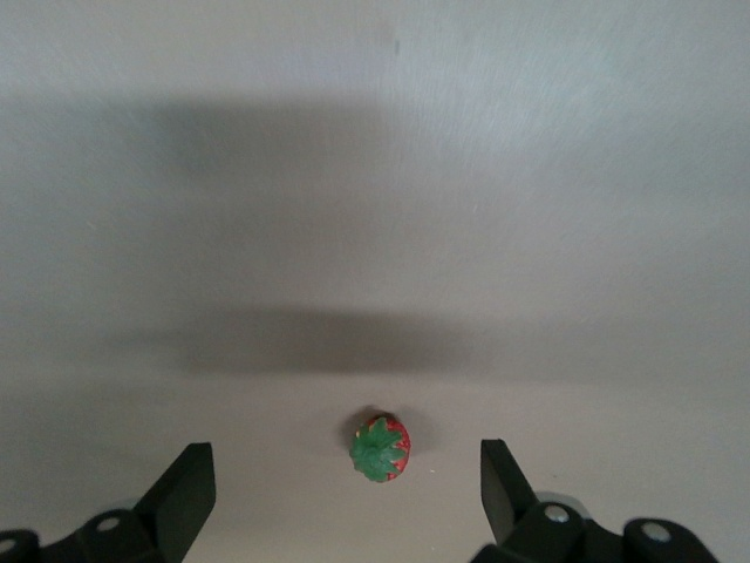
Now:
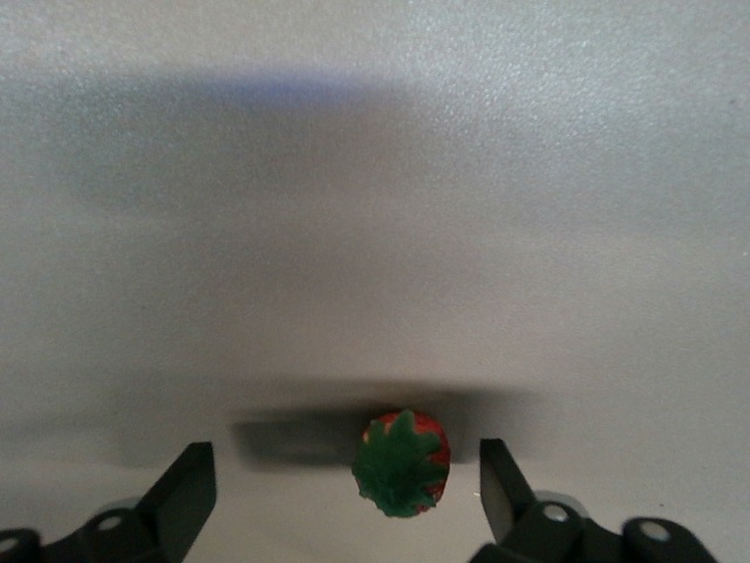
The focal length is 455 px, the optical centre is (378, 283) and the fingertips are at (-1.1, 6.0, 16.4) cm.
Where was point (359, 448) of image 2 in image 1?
[353, 440]
